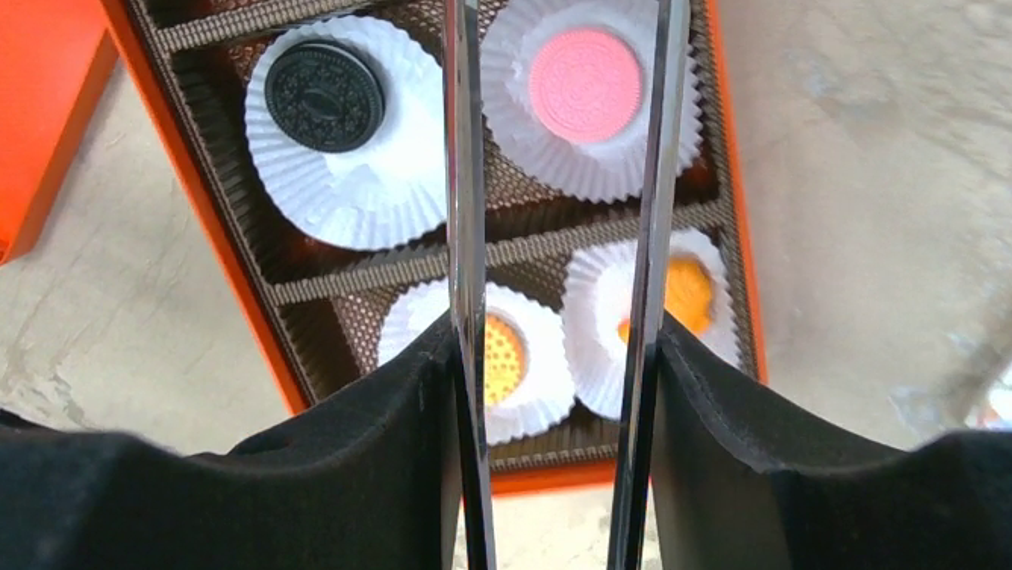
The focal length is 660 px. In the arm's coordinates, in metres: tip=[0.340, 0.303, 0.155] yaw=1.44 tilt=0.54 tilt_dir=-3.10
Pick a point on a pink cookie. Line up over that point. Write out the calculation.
Pink cookie: at (585, 73)
Going straight down, the gripper lands at: (589, 184)
Offset right in the picture ≈ -0.002 m
Offset up in the picture ≈ 0.040 m
Picture right, in the arm's axes = (cos(yaw), sin(yaw)) = (cos(1.44), sin(1.44)) = (0.130, 0.991)
Picture up, in the arm's axes = (-sin(yaw), cos(yaw)) = (-0.991, 0.130)
Move = offset right · picture right + offset up · picture up = -0.002 · (0.130, 0.991) + 0.040 · (-0.991, 0.130) = (-0.040, 0.003) m
New position = tip + move = (0.340, 0.303) + (-0.040, 0.003) = (0.300, 0.306) m
Length of the move = √((-0.040)² + 0.003²) = 0.040 m
Lined up to begin with (within 0.02 m)? 0.040 ≥ 0.02, so no
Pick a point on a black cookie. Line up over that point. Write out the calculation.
Black cookie: at (326, 103)
Going straight down, the gripper lands at: (589, 184)
Offset right in the picture ≈ -0.104 m
Offset up in the picture ≈ 0.029 m
Picture right, in the arm's axes = (cos(yaw), sin(yaw)) = (cos(1.44), sin(1.44)) = (0.130, 0.991)
Picture up, in the arm's axes = (-sin(yaw), cos(yaw)) = (-0.991, 0.130)
Move = offset right · picture right + offset up · picture up = -0.104 · (0.130, 0.991) + 0.029 · (-0.991, 0.130) = (-0.042, -0.099) m
New position = tip + move = (0.340, 0.303) + (-0.042, -0.099) = (0.298, 0.204) m
Length of the move = √((-0.042)² + (-0.099)²) = 0.108 m
Lined up to begin with (within 0.02 m)? 0.108 ≥ 0.02, so no
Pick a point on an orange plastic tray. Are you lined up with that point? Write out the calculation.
Orange plastic tray: at (14, 49)
Going straight down, the gripper lands at: (589, 184)
Offset right in the picture ≈ -0.253 m
Offset up in the picture ≈ 0.048 m
Picture right, in the arm's axes = (cos(yaw), sin(yaw)) = (cos(1.44), sin(1.44)) = (0.130, 0.991)
Picture up, in the arm's axes = (-sin(yaw), cos(yaw)) = (-0.991, 0.130)
Move = offset right · picture right + offset up · picture up = -0.253 · (0.130, 0.991) + 0.048 · (-0.991, 0.130) = (-0.080, -0.244) m
New position = tip + move = (0.340, 0.303) + (-0.080, -0.244) = (0.260, 0.059) m
Length of the move = √((-0.080)² + (-0.244)²) = 0.257 m
Lined up (within 0.02 m)? 0.257 ≥ 0.02, so no
